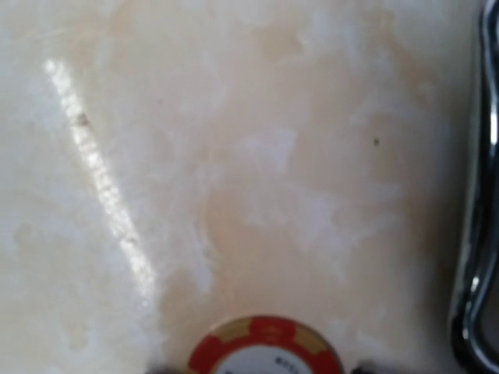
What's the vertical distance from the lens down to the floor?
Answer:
9.2 cm
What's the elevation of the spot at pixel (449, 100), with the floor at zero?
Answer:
0.0 cm
